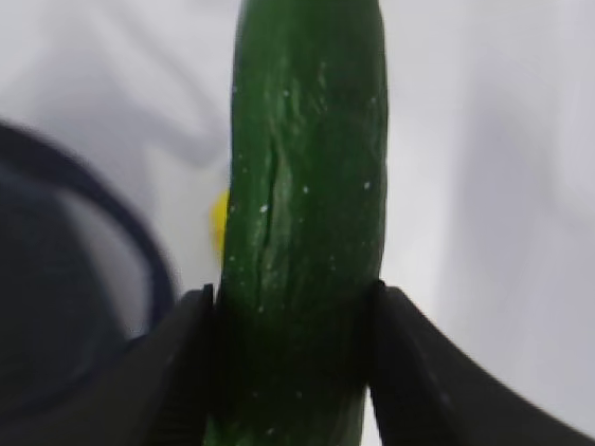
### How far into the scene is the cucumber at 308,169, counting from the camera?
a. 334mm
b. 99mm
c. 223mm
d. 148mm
b.

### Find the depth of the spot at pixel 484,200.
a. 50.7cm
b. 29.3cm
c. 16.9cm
b.

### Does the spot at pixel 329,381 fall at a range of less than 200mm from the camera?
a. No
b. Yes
b.

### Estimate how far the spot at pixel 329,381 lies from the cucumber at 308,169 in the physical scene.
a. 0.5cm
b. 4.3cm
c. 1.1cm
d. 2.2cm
b.

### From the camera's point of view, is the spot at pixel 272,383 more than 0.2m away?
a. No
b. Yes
a.

